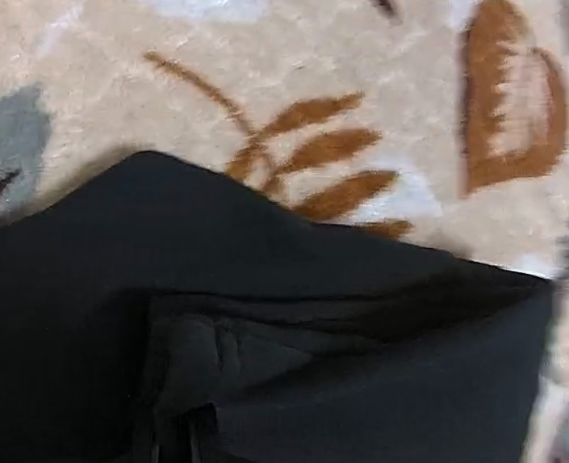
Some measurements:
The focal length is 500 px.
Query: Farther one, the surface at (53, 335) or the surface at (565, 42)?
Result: The surface at (565, 42).
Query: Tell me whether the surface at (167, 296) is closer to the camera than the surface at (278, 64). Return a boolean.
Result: True
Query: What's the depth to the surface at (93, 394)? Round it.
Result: 12 cm.
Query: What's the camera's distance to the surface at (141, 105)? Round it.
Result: 14 cm.
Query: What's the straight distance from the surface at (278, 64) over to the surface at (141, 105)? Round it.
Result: 5 cm.
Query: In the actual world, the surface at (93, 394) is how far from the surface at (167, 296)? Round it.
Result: 3 cm.
